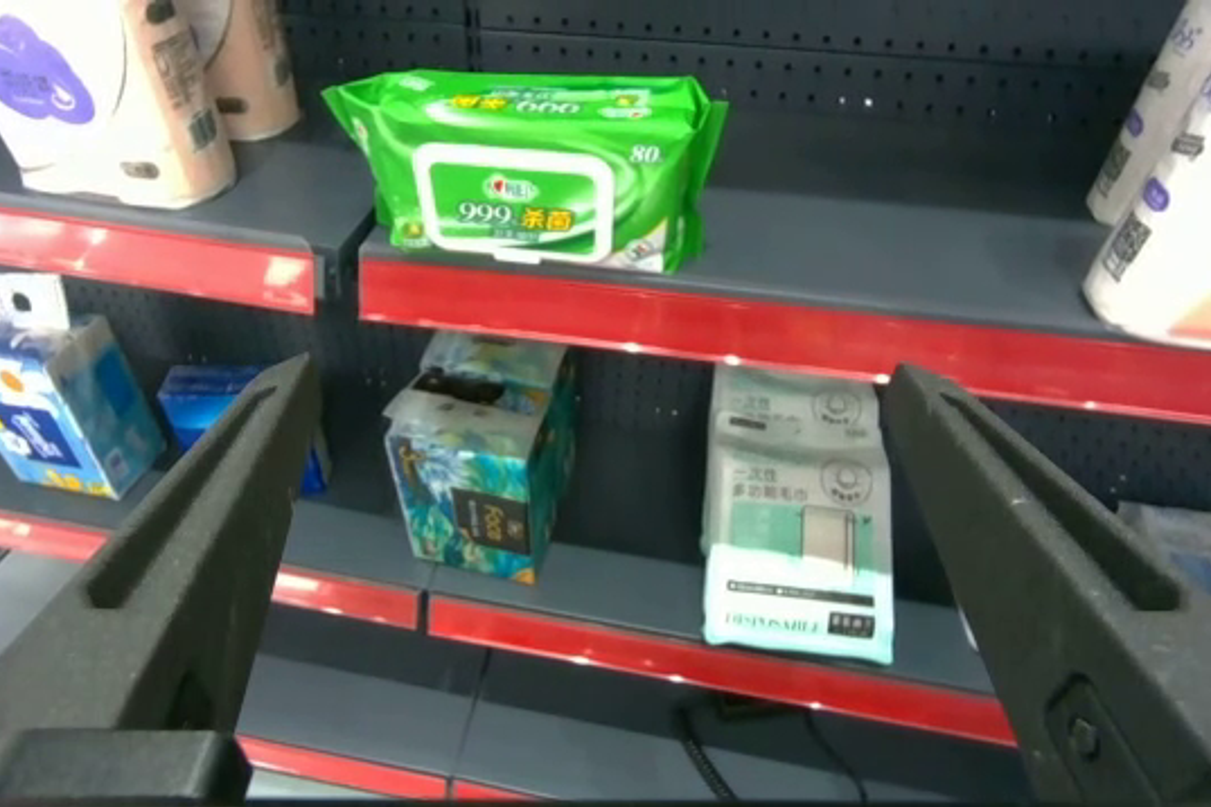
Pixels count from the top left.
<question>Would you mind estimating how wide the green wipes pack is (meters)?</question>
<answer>0.105</answer>
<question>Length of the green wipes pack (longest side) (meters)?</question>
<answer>0.195</answer>
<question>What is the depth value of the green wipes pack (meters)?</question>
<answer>0.405</answer>
